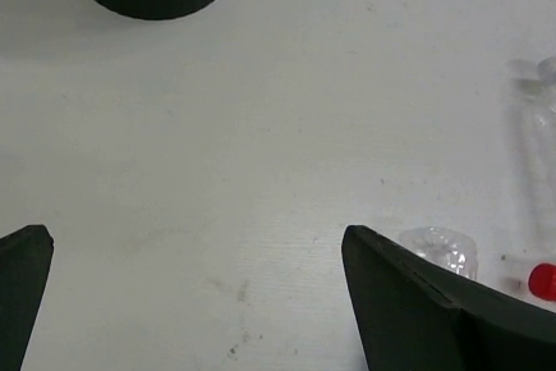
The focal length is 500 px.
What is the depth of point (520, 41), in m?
0.565
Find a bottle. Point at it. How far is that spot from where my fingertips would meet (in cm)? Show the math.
Where the fingertips would meet: at (203, 237), depth ≈ 14.9 cm
Bottle: at (447, 248), depth ≈ 44.4 cm
Forward = object depth - fingertip depth = 44.4 - 14.9 = 29.5 cm
Right of the fingertips ≈ 20.6 cm
Down from the fingertips ≈ 4.3 cm
Straight-line distance = √(forward² + right² + down²) = √(29.5² + 20.6² + 4.3²) = 36.2 cm
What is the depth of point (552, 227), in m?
0.485
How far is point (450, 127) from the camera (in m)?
0.515
